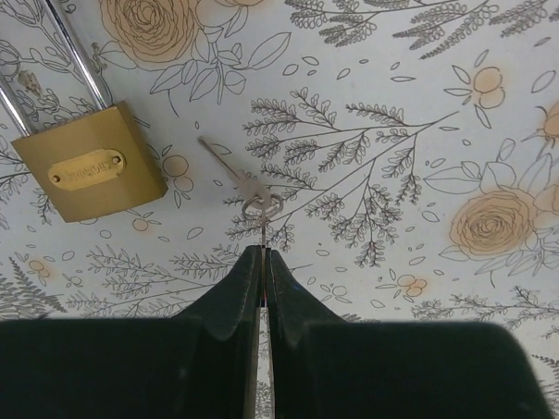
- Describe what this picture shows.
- A brass-coloured padlock with a long metal shackle and a small metal item with rings lie on a surface patterned with flowers and leaves, with dark gripper fingers at the bottom edge.
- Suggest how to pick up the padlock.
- Grip its body firmly across opposite sides.
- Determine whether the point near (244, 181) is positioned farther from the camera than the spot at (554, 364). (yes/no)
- no
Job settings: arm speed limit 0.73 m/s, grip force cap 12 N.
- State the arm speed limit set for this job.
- The arm speed limit is 0.73 m/s.
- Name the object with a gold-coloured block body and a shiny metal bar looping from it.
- A padlock.
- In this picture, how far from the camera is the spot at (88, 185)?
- ~16.1 centimetres
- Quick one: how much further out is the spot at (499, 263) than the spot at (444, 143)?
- ~3.1 centimetres
